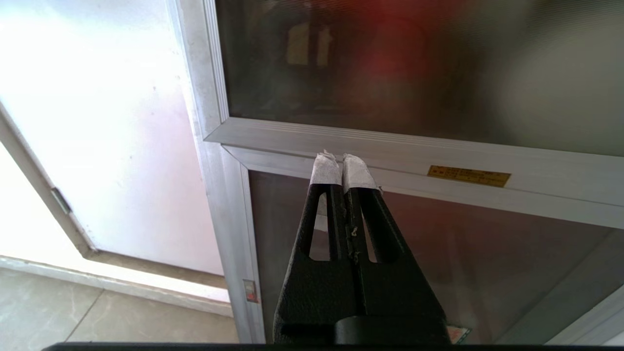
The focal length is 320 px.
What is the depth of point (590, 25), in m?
0.259
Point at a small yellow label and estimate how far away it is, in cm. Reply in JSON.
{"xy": [488, 178], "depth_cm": 35.9}
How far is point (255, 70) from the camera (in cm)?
33.6
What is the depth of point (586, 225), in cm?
37.8
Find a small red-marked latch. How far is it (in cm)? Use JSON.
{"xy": [250, 284], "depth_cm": 60.6}
